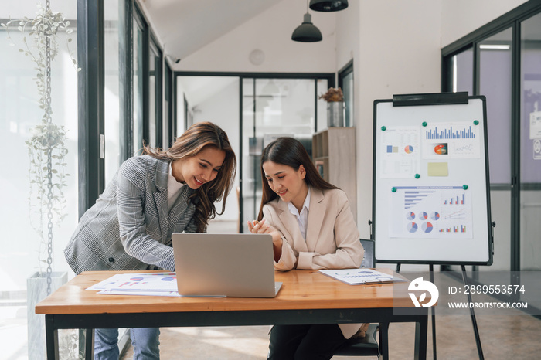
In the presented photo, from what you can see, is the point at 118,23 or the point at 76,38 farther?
the point at 118,23

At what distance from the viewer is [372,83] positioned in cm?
565

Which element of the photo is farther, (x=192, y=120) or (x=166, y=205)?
(x=192, y=120)

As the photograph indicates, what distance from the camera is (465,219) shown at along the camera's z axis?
2713 millimetres

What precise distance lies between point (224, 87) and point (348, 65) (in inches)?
77.7

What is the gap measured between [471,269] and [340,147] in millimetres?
1936

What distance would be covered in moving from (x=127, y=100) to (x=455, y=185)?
7.61 ft

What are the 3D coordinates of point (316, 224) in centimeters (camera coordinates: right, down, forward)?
(20, 19, 215)

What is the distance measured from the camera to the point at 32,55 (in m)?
1.93

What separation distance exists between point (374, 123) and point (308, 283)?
4.90 ft

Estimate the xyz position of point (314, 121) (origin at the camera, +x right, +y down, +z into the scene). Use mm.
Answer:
(663, -871, 7340)

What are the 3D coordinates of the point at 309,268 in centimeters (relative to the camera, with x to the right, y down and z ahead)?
(16, 36, 199)

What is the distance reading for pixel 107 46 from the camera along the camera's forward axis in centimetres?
283

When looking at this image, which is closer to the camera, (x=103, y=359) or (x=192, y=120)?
(x=103, y=359)

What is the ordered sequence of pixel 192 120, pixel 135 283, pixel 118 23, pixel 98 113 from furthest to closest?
1. pixel 192 120
2. pixel 118 23
3. pixel 98 113
4. pixel 135 283

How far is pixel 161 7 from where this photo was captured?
14.7 feet

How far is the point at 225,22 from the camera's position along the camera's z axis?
636 centimetres

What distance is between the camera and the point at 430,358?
3098 mm

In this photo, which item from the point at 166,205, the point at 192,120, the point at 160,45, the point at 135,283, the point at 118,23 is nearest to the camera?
the point at 135,283

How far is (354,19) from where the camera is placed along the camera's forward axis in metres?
5.95

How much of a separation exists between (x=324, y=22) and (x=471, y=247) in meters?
5.23

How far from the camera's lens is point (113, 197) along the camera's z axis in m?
2.01

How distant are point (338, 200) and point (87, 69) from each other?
1.39 m
